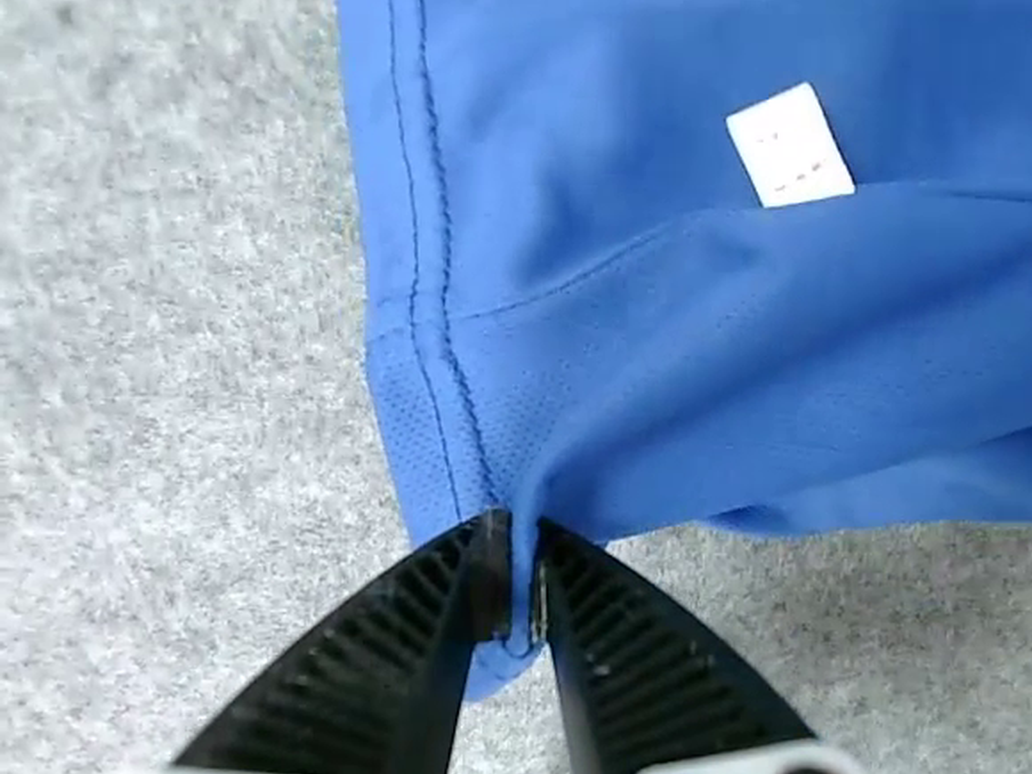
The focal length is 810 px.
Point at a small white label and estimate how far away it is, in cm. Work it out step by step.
Pixel: (790, 148)
Endpoints: (766, 100), (810, 201)
Size in pixels = √((810 - 766)² + (201 - 100)²) = 110 px
True size ≈ 2.1 cm
Distance from the camera = focal length × true size / size in pixels = 810 × 2.1 / 110 = 15.5 cm
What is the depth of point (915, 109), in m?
0.157
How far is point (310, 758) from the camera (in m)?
0.081
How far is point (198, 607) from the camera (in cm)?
21.5
